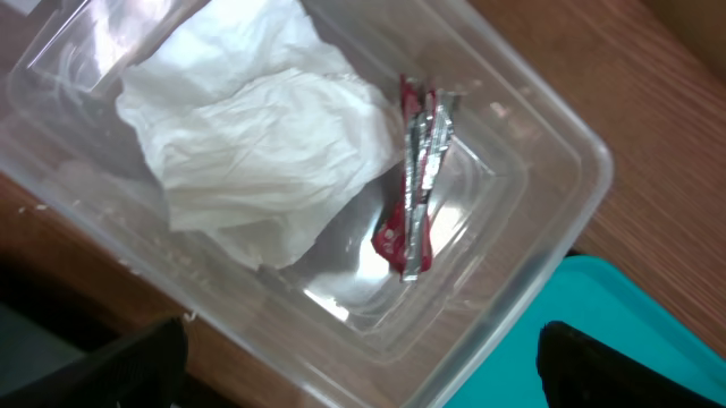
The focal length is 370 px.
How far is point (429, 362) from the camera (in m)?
0.284
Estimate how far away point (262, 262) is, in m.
0.237
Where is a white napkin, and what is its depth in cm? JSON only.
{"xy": [258, 118], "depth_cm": 22.8}
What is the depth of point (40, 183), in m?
0.154
